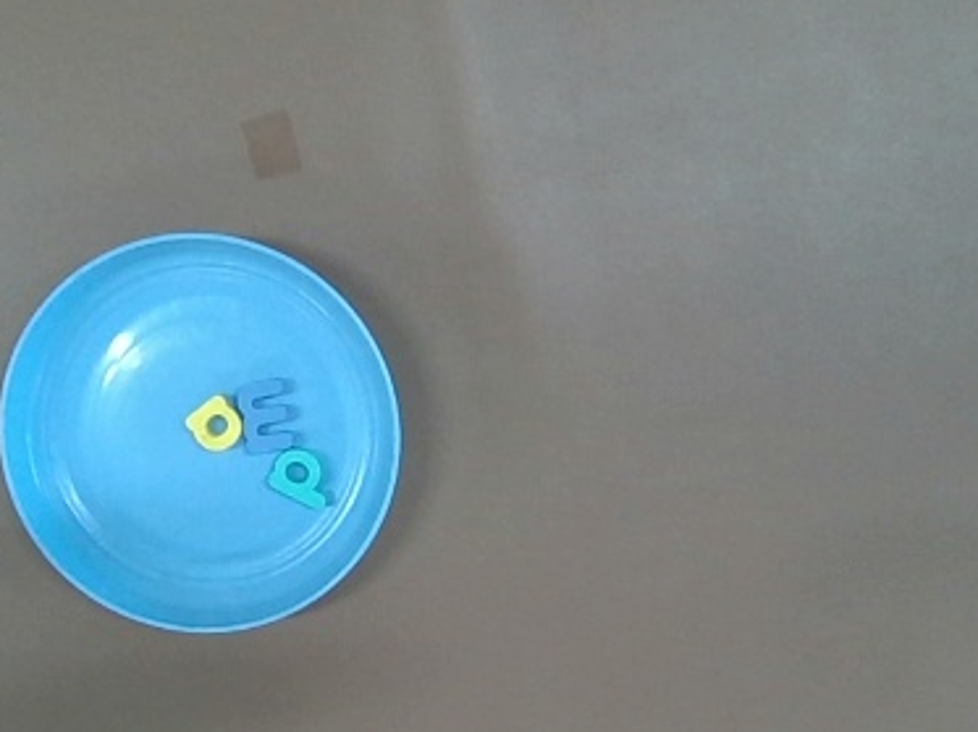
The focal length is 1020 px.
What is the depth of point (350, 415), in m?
0.516
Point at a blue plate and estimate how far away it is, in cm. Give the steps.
Location: (174, 531)
Edges: (1, 432), (399, 432)
Span in pixels = 399 - 1 = 398 px
True span ~ 19.7 cm
Depth = focal length * true span / span in pixels = 1020 * 19.7 / 398 = 50.5 cm
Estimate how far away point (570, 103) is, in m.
0.500
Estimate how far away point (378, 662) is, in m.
0.541
